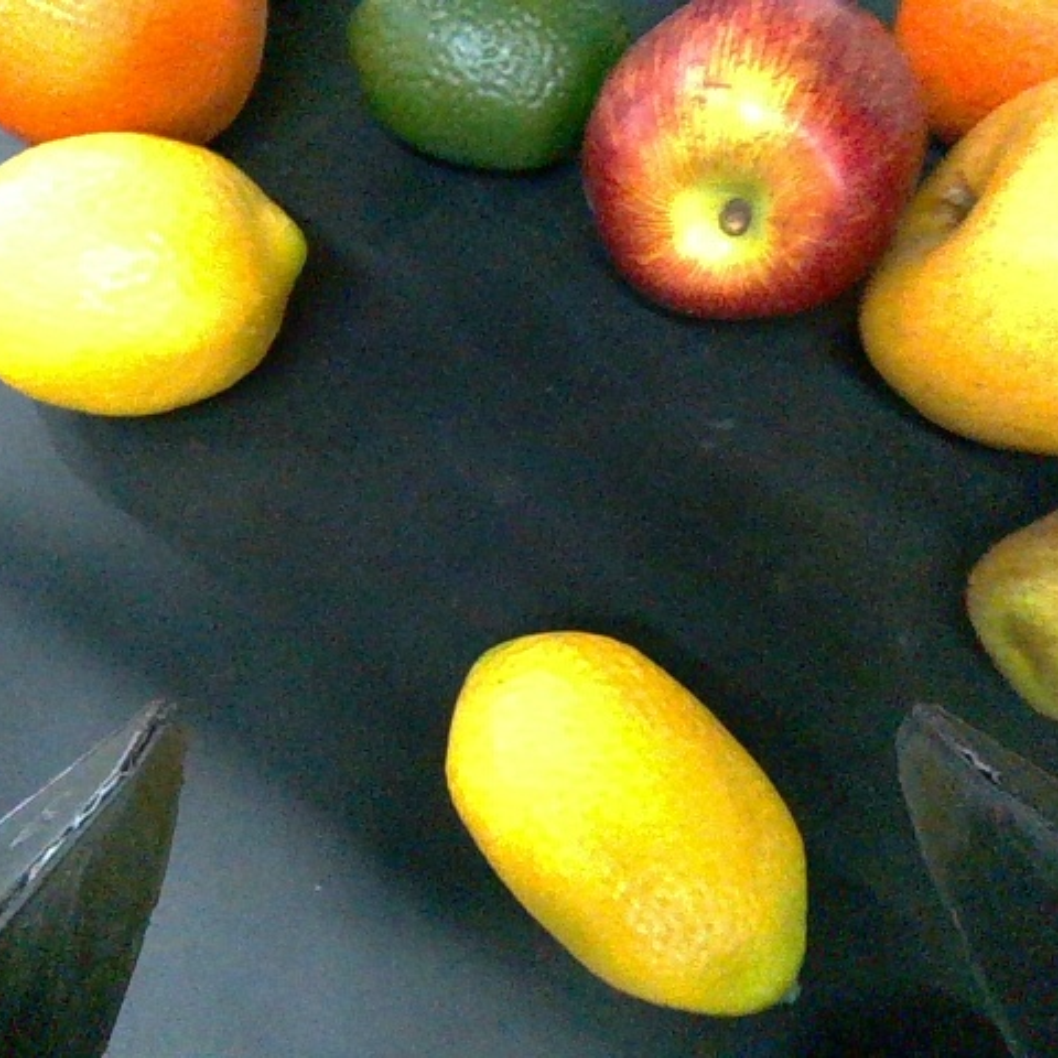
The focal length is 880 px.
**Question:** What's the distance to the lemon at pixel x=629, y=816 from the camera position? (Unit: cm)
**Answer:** The depth is 15.5 centimeters.

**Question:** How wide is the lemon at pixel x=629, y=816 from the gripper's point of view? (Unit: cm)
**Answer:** Maybe 5.1 centimeters.

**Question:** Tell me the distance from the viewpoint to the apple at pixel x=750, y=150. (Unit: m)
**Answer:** Around 0.193 meters.

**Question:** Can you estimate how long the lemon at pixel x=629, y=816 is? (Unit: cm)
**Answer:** Estimated 8.6 centimeters.

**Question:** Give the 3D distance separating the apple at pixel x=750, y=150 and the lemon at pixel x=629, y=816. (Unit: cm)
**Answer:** Best guess: 14.4 centimeters.

